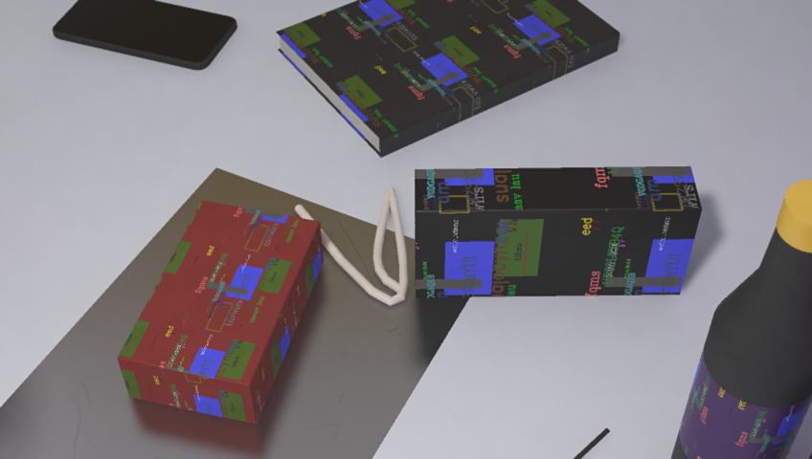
Need the farther of the box at (553, 230) and the book at (439, 59) from the camera.
The book is further.
What is the distance between the camera and pixel (71, 108)? No need to be exact.
Somewhere near 91 cm.
How far is the phone at (147, 31) from where the picture was taken? No need to be exact.
About 97 cm from the camera.
i need the depth for pixel (579, 160)
No need to be exact.
I'd say 86 cm.
